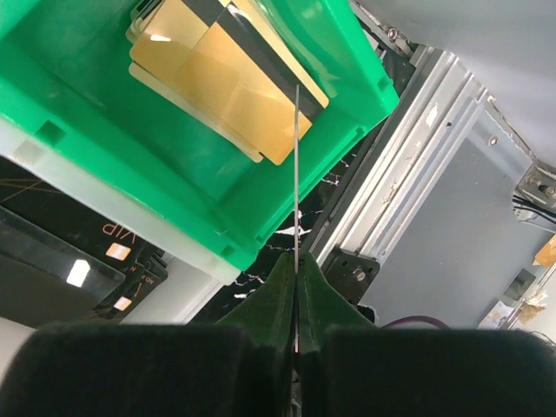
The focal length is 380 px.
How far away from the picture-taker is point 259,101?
0.707 ft

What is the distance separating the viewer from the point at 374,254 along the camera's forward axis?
37.8 centimetres

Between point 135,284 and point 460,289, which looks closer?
point 135,284

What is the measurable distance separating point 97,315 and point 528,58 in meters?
0.320

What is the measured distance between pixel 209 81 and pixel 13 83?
3.74 inches

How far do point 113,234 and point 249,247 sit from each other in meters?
0.077

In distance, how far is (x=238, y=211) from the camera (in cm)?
24.6

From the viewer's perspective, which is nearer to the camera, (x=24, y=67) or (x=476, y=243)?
(x=24, y=67)

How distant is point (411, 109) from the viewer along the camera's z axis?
0.309m

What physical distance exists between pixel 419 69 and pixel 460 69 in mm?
38

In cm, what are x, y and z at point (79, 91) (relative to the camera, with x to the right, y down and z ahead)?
(-9.6, -5.7, 18.9)

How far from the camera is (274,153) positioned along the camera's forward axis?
235 millimetres

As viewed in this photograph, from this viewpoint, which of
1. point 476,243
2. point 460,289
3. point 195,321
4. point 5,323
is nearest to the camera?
point 5,323

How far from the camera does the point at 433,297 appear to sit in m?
0.485

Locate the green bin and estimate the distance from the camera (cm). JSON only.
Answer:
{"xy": [45, 130], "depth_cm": 12.8}

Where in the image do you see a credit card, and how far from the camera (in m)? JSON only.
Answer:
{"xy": [259, 111], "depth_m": 0.218}

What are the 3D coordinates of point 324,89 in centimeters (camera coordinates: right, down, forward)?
(2.9, -7.5, 23.4)

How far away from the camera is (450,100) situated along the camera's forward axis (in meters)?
0.325

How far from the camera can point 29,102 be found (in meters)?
0.121
